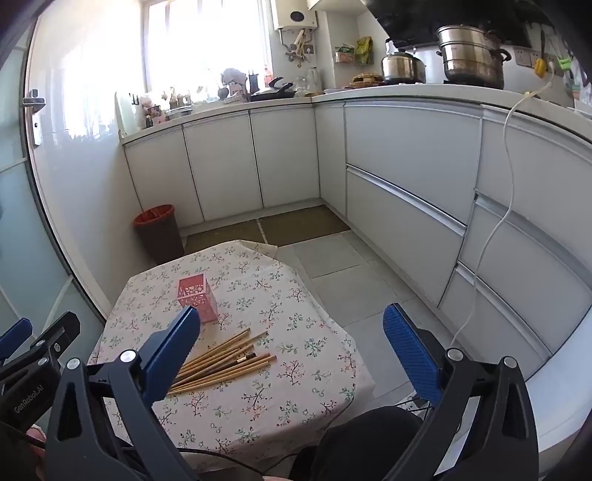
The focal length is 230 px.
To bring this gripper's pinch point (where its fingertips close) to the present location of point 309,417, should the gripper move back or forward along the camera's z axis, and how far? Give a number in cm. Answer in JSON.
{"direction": "forward", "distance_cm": 18.2}

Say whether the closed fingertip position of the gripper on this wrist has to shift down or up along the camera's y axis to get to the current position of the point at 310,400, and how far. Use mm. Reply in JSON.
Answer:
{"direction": "down", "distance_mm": 244}

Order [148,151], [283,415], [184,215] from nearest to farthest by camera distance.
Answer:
[283,415], [148,151], [184,215]

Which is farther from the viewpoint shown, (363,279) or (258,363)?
(363,279)

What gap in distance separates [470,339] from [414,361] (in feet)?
2.278

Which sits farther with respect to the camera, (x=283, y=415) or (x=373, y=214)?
(x=373, y=214)

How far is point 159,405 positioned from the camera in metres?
0.319

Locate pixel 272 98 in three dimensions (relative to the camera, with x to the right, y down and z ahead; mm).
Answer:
(-128, -938, 1255)

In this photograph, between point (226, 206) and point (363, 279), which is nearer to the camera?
point (363, 279)

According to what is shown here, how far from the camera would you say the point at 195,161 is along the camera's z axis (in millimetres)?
1217

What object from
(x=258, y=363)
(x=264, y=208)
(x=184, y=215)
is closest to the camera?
(x=258, y=363)

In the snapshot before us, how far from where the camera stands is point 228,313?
54.2cm

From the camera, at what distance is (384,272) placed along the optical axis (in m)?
0.984

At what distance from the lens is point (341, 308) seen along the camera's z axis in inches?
33.52

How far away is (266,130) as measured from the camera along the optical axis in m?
1.246

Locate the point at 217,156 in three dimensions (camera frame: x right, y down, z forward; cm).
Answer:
(-44.7, -52.7, 124.4)

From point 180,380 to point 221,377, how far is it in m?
0.096

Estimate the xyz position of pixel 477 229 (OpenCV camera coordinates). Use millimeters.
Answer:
(484, -38, 447)

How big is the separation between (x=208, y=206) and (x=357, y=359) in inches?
50.66

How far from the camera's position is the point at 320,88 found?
5.055ft

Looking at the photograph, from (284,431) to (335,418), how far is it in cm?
10.4

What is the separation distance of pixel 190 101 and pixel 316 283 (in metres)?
1.712

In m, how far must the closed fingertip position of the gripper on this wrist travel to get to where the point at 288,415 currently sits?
0.324

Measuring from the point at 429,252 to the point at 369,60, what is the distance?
4.942 ft

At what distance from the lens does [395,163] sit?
725mm

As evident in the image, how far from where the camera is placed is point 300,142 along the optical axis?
134.2 cm

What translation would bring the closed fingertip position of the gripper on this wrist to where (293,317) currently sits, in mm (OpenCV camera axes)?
(3, 135, 384)
